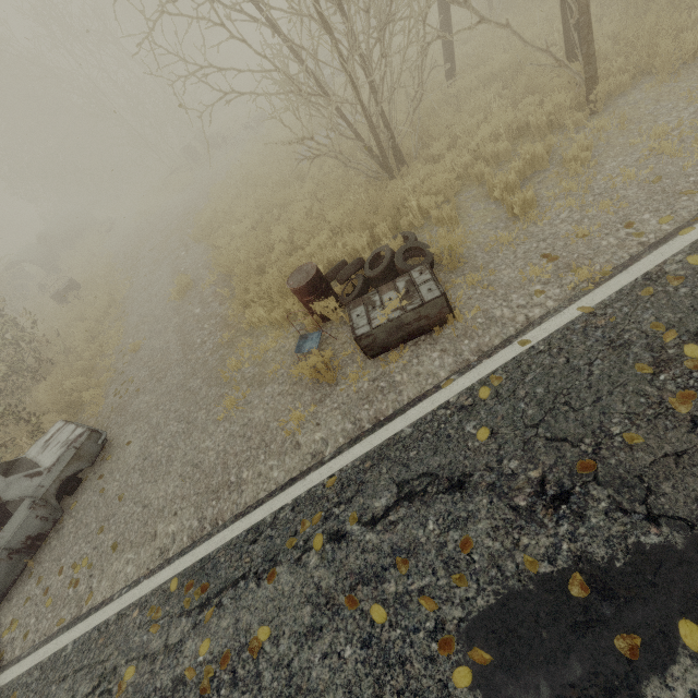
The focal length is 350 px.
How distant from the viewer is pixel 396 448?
378cm

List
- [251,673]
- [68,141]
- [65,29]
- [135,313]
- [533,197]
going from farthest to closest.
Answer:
[68,141] > [65,29] > [135,313] > [533,197] > [251,673]

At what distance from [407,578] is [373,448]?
129 cm

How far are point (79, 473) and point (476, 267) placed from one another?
27.4 feet

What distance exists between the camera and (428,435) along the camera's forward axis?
12.1 ft

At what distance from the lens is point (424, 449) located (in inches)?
142

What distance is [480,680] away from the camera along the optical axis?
2367 mm

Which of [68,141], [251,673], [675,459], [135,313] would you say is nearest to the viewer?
[675,459]

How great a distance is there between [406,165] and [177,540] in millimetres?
8004

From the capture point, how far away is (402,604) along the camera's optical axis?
2855 millimetres

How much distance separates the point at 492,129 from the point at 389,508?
288 inches

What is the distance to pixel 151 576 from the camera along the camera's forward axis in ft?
14.4

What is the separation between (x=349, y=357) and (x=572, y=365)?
283 cm

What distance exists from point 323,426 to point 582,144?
5.68 meters

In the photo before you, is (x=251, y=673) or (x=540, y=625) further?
(x=251, y=673)

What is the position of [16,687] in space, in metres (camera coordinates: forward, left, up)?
(4.33, 4.12, -4.20)

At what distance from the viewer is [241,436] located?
5.33m

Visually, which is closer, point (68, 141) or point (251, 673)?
point (251, 673)

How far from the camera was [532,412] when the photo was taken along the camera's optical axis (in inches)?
130

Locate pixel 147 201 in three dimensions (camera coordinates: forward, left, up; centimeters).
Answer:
(2148, 1239, 910)

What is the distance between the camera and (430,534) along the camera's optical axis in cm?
308

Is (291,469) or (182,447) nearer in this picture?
(291,469)

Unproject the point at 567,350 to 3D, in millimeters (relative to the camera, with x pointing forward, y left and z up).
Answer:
(3510, -2199, -16)
